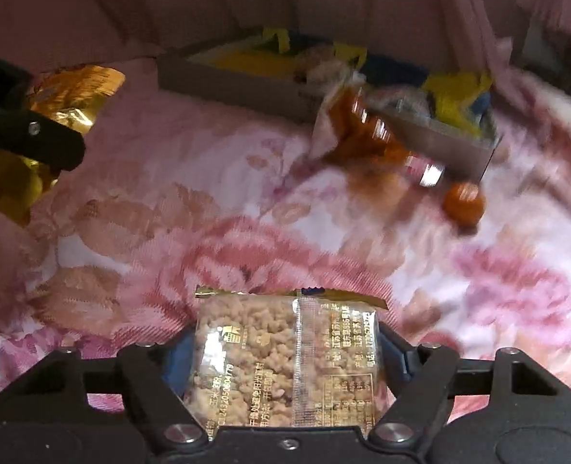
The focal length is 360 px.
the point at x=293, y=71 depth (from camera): 443 millimeters
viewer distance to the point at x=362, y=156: 276 millimeters
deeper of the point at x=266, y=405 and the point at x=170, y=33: The point at x=170, y=33
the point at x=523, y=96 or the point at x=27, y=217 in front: The point at x=27, y=217
